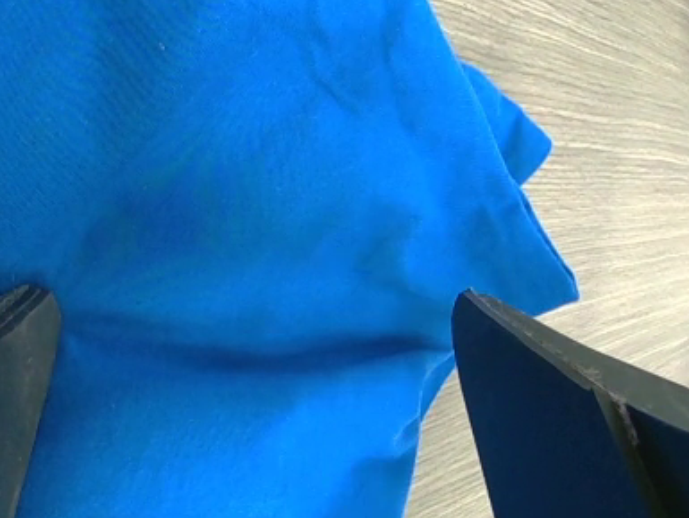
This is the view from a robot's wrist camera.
How far away from the viewer does the spot at pixel (378, 167) sit? Report lengths in inches. Roughly is fine. Answer: 8 in
How far away from the viewer does the spot at pixel (645, 454) sit? Report lengths in inches. Roughly is fine. Answer: 3 in
How far away from the viewer does the spot at pixel (496, 266) sit? Report lengths in inches. Roughly is fine. Answer: 10 in
How far away from the viewer does the spot at pixel (688, 90) sit? Report lengths in inches. Roughly is fine. Answer: 18 in
